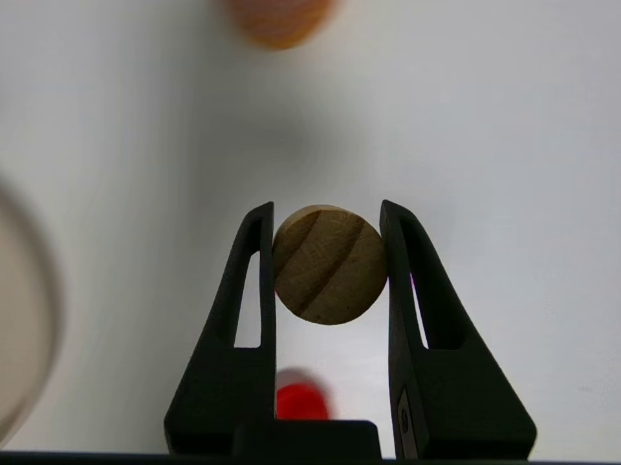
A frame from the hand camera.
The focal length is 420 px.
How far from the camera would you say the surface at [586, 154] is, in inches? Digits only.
11.7
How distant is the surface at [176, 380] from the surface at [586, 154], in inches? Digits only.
12.7
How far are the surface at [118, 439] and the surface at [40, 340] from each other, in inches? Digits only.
3.5
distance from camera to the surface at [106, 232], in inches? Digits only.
11.3
